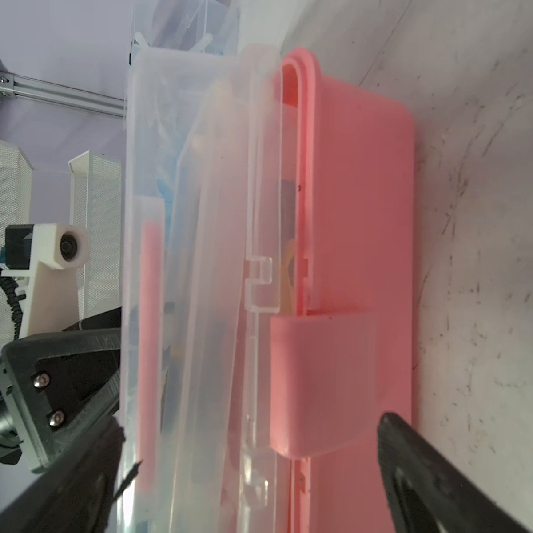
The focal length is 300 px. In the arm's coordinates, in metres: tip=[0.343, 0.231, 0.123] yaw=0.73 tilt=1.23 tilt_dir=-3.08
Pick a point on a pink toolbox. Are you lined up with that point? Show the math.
Pink toolbox: at (269, 193)
Spot straight below the gripper: (461, 395)
Offset right in the image ~ -0.008 m
Offset up in the image ~ 0.080 m
Image right, in the arm's axes = (cos(yaw), sin(yaw)) = (cos(0.73), sin(0.73)) = (0.745, 0.667)
Image up, in the arm's axes = (-sin(yaw), cos(yaw)) = (-0.667, 0.745)
Move = offset right * image right + offset up * image up = -0.008 * (0.745, 0.667) + 0.080 * (-0.667, 0.745) = (-0.059, 0.054) m
Target = tip + move = (0.343, 0.231) + (-0.059, 0.054) = (0.284, 0.285) m
Length of the move = sqrt((-0.059)**2 + 0.054**2) = 0.080 m
Lined up (within 0.02 m)? 0.080 >= 0.02, so no
